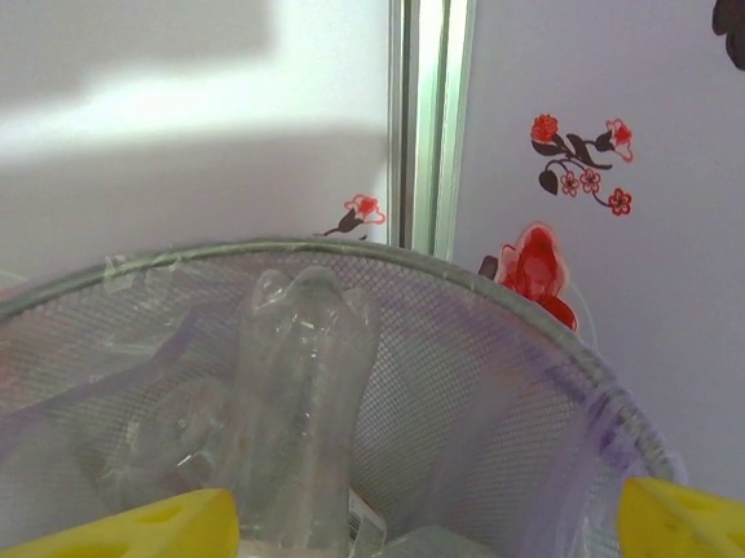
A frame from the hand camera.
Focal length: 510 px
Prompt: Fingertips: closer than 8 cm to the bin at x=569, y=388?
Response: No

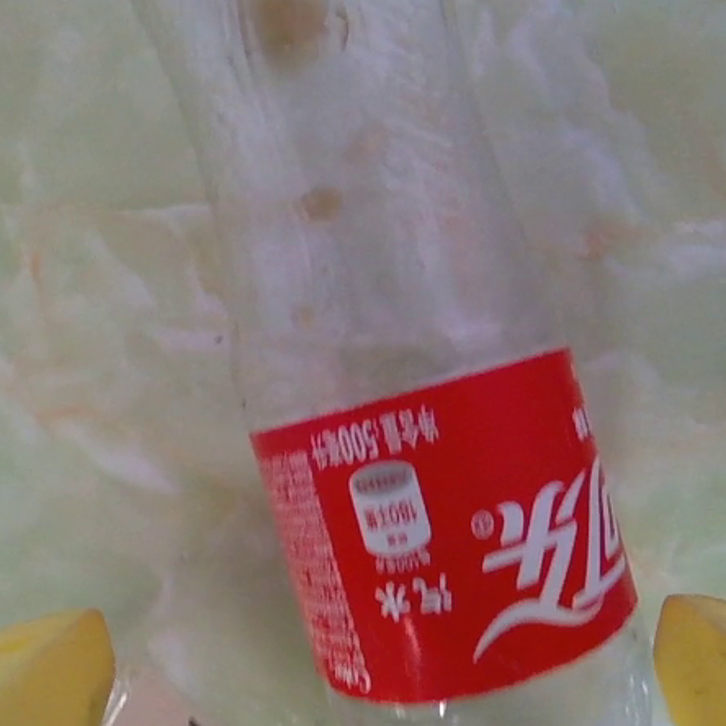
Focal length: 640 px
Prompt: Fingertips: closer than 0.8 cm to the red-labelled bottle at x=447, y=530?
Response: No

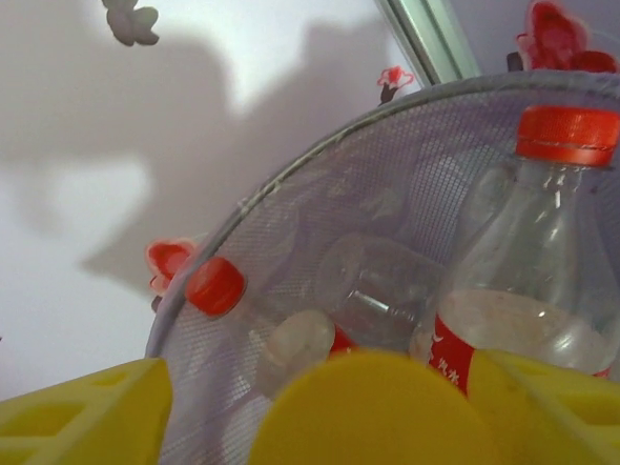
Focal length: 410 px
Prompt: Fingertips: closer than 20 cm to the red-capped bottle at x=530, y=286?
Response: Yes

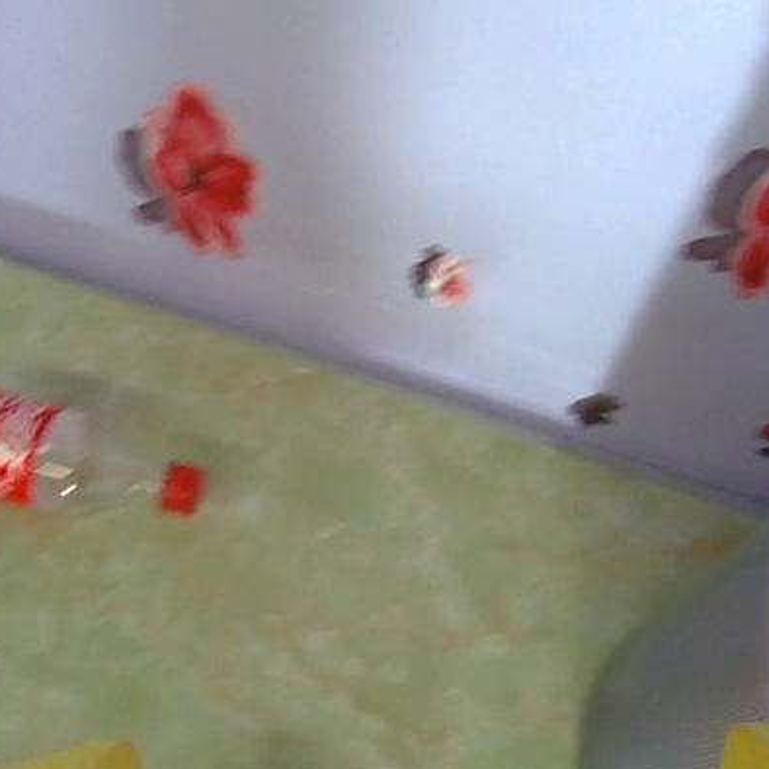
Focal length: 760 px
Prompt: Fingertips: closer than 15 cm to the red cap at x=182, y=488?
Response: No

